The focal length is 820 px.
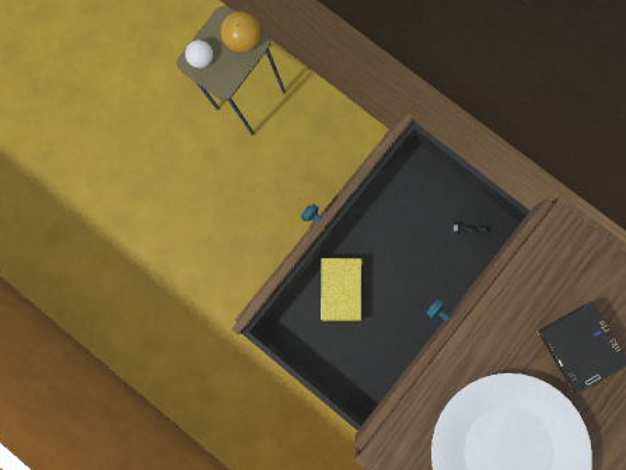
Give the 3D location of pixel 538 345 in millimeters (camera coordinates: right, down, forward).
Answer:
(281, 138, 1018)

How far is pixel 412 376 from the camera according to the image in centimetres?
103.6

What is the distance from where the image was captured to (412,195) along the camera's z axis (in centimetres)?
124.4

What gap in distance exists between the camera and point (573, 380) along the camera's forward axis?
0.985 meters

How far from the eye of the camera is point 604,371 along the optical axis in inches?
38.71

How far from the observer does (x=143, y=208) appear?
1593 millimetres

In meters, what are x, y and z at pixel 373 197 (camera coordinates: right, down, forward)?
(0.092, -0.058, 1.248)

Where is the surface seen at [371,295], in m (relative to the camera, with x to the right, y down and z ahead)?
(0.089, 0.090, 1.235)

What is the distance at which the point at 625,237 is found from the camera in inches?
91.08

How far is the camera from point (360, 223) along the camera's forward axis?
1.246m

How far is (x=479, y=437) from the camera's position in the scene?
3.311 ft

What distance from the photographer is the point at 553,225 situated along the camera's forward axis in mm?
1030
